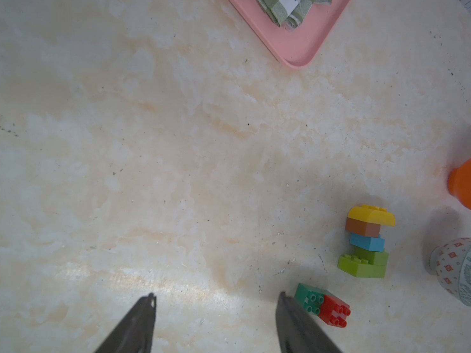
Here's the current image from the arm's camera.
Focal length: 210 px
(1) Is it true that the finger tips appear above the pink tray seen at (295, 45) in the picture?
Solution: no
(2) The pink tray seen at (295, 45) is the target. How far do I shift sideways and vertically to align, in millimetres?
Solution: right: 107 mm; up: 112 mm
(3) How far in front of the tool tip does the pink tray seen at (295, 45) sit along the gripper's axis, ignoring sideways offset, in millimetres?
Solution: 251 mm
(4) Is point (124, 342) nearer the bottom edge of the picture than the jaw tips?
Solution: yes
